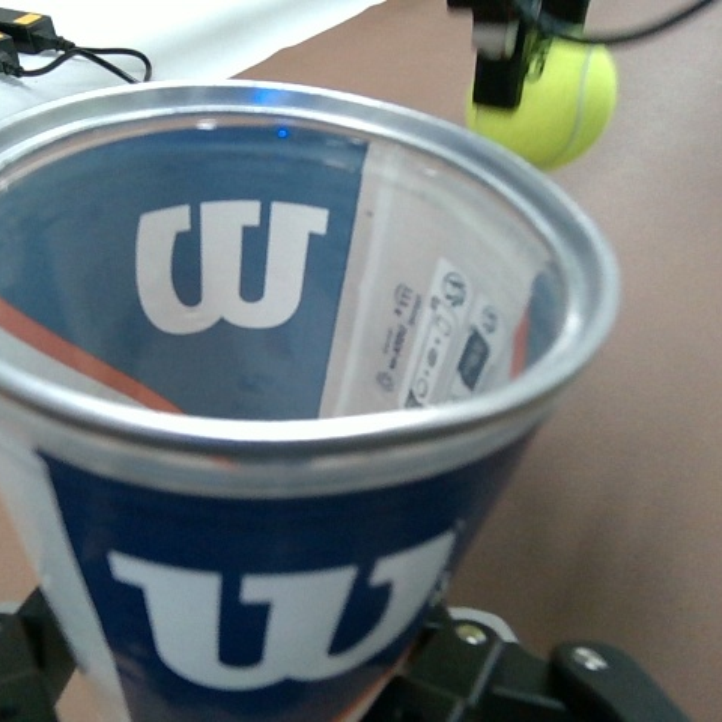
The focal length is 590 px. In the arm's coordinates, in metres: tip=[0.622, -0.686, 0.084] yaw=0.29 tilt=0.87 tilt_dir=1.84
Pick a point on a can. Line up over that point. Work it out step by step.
Can: pixel (248, 376)
Where the gripper would land: (254, 681)
Error right in the picture: about 0.001 m
Error up in the picture: about 0.039 m
Picture right, in the arm's axes = (cos(yaw), sin(yaw)) = (cos(0.29), sin(0.29)) = (0.958, 0.286)
Picture up, in the arm's axes = (-sin(yaw), cos(yaw)) = (-0.286, 0.958)
Move = error right * picture right + error up * picture up = 0.001 * (0.958, 0.286) + 0.039 * (-0.286, 0.958) = (-0.010, 0.038) m
Goal = tip + move = (0.622, -0.686) + (-0.010, 0.038) = (0.612, -0.648) m
Distance to move = sqrt((-0.010)^2 + 0.038^2) = 0.039 m
Lined up before the move (within 0.02 m)? 0.039 >= 0.02, so no
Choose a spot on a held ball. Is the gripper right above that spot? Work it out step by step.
Held ball: pixel (551, 100)
Where the gripper would land: (254, 681)
Error right in the picture: about 0.133 m
Error up in the picture: about 0.193 m
Picture right, in the arm's axes = (cos(yaw), sin(yaw)) = (cos(0.29), sin(0.29)) = (0.958, 0.286)
Picture up, in the arm's axes = (-sin(yaw), cos(yaw)) = (-0.286, 0.958)
Move = error right * picture right + error up * picture up = 0.133 * (0.958, 0.286) + 0.193 * (-0.286, 0.958) = (0.072, 0.223) m
Goal = tip + move = (0.622, -0.686) + (0.072, 0.223) = (0.694, -0.463) m
Distance to move = sqrt(0.072^2 + 0.223^2) = 0.234 m
Lined up (within 0.02 m)? 0.234 >= 0.02, so no
